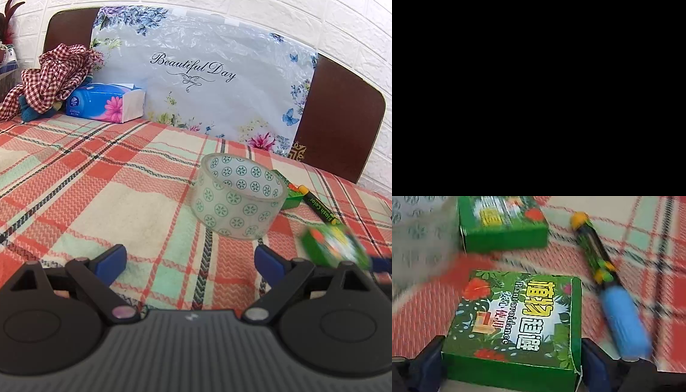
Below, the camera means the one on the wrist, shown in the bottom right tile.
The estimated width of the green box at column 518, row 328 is 53 mm.
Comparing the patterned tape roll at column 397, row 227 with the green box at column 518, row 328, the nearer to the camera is the green box.
